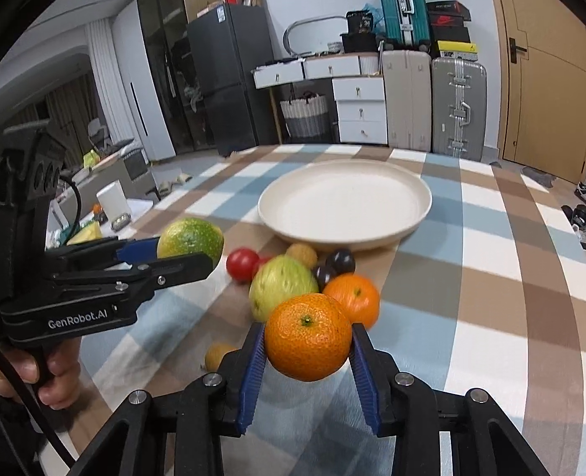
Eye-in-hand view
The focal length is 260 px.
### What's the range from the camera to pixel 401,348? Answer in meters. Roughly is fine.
Roughly 0.15 meters.

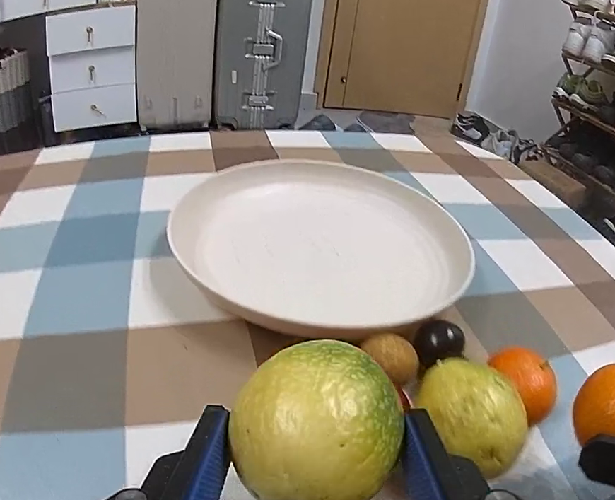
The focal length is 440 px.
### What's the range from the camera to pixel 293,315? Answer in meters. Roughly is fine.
Roughly 0.24 meters.

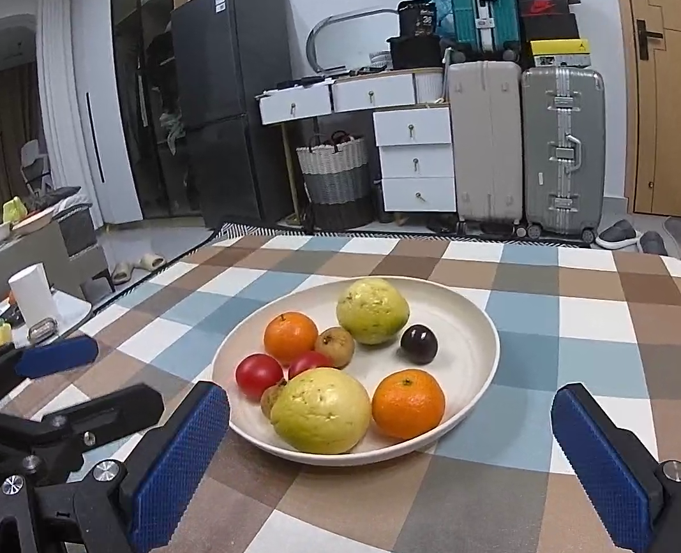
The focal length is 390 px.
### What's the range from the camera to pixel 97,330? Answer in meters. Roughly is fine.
Roughly 0.40 meters.

